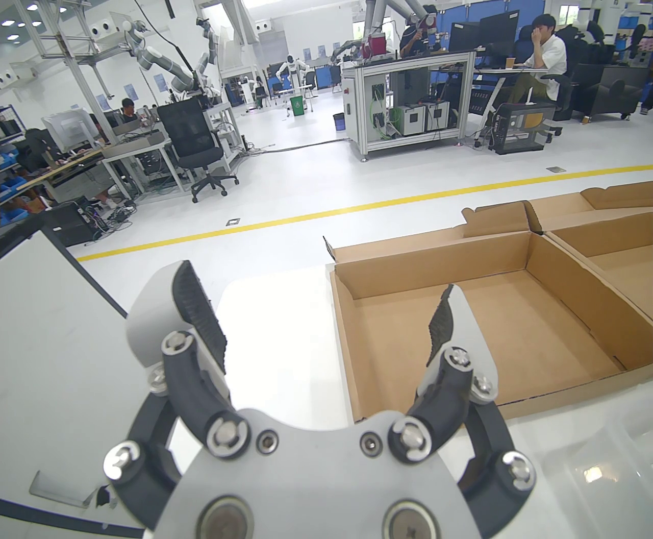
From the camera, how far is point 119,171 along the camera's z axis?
343.4cm

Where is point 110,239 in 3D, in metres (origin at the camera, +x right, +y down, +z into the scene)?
(-2.243, -0.376, 2.527)

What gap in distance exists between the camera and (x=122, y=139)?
3100 millimetres

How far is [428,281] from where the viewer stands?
1.282 feet

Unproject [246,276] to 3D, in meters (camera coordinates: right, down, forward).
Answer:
(-0.492, 0.020, 1.678)

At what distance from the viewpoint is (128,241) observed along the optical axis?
2.42m

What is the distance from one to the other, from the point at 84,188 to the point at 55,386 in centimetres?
377.8

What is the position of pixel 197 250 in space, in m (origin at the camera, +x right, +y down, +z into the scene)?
(-1.017, -0.195, 2.037)

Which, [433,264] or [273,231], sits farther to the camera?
[273,231]

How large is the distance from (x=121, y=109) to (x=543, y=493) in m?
5.45

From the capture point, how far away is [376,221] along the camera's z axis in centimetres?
191.4

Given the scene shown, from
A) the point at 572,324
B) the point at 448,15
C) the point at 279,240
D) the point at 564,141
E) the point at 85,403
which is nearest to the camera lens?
the point at 572,324

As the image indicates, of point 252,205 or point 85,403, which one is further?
point 252,205

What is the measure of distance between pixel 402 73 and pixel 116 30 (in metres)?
3.80

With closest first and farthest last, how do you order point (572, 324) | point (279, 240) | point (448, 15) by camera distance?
point (572, 324) → point (279, 240) → point (448, 15)

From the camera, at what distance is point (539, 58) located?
2110 millimetres

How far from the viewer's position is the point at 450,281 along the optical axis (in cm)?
39.1

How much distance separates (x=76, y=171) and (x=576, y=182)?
205.63 inches

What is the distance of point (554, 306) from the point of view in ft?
1.05

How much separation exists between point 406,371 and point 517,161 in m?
2.99

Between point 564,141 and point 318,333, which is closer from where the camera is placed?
point 318,333

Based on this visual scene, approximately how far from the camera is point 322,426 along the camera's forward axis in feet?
0.91

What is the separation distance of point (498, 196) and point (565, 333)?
81.89 inches
